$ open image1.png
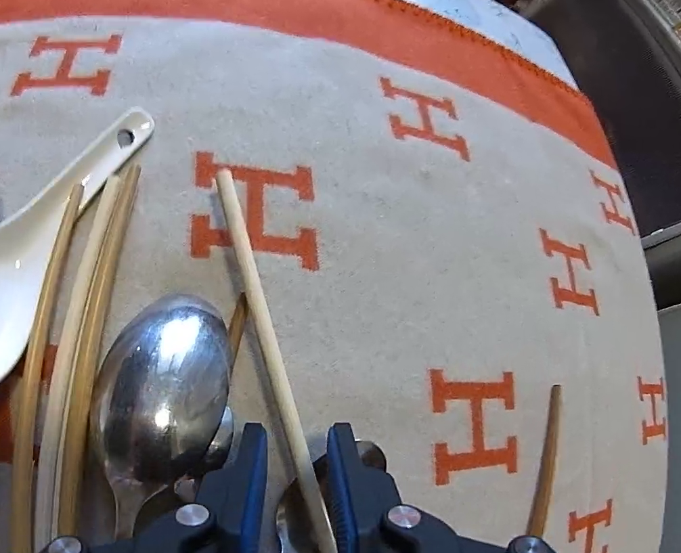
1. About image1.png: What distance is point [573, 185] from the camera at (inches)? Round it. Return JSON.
{"estimate_in": 10}
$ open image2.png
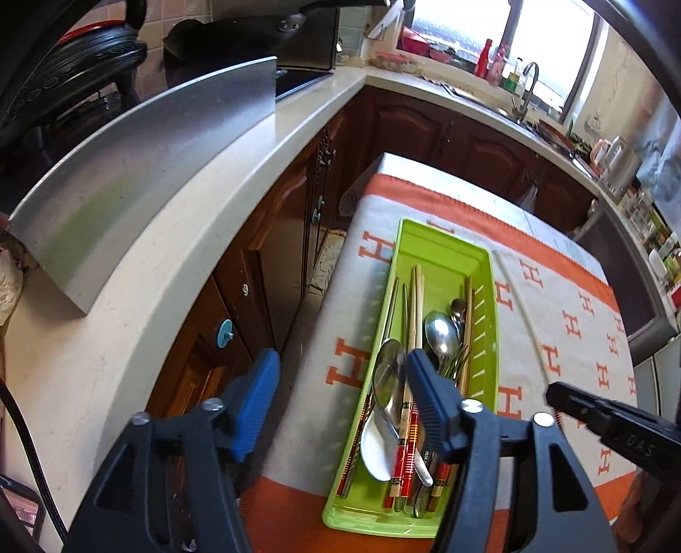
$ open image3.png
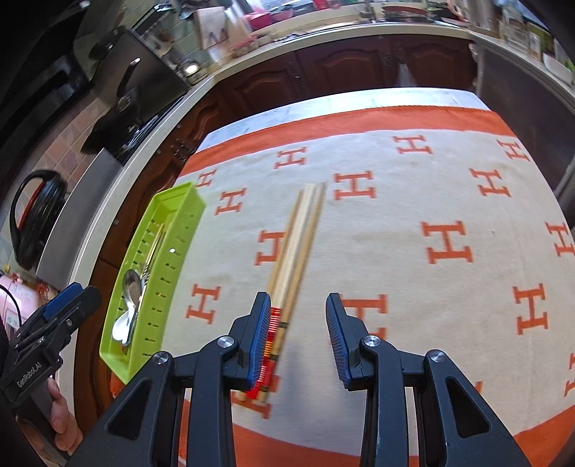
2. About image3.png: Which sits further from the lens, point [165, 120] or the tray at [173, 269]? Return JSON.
{"estimate": "point [165, 120]"}
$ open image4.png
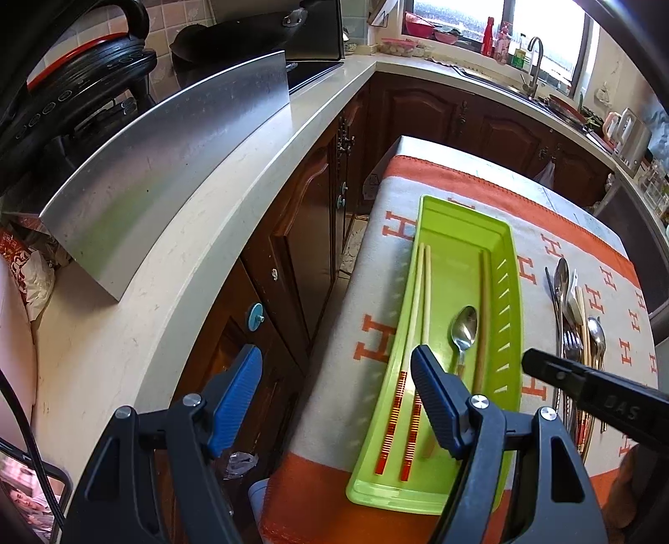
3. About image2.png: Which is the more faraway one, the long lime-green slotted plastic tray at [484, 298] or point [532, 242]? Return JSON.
{"estimate": "point [532, 242]"}
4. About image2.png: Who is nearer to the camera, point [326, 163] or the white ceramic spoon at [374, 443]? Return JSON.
{"estimate": "white ceramic spoon at [374, 443]"}
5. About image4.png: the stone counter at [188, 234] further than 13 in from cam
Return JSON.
{"estimate": false}
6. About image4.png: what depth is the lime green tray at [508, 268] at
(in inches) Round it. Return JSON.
{"estimate_in": 9}
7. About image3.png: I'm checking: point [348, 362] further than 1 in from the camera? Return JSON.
{"estimate": true}
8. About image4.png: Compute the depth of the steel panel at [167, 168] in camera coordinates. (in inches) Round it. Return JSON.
{"estimate_in": 6}
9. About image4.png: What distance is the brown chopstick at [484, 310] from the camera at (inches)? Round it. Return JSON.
{"estimate_in": 10}
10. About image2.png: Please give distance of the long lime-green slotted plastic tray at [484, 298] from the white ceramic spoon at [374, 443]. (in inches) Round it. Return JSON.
{"estimate_in": 7}
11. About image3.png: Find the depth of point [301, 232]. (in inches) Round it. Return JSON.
{"estimate_in": 9}
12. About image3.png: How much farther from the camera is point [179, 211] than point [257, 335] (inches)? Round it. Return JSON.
{"estimate_in": 7}
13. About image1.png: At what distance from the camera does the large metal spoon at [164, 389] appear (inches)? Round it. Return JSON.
{"estimate_in": 4}
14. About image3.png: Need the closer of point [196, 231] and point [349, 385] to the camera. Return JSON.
{"estimate": "point [349, 385]"}
